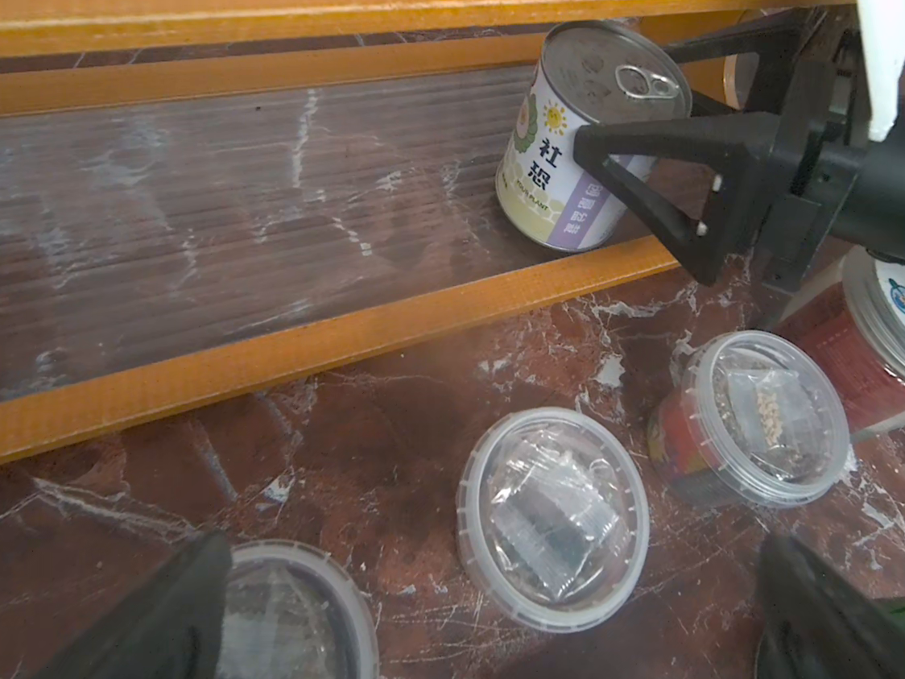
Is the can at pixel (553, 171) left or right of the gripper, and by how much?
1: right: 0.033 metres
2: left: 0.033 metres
1: right: 0.033 metres
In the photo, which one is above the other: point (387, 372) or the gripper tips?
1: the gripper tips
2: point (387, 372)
2: point (387, 372)
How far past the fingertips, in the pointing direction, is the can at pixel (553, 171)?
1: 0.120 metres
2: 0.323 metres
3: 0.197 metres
3: 0.197 metres
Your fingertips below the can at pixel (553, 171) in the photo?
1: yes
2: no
1: yes
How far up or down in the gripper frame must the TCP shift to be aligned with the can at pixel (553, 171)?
up: 0.003 metres
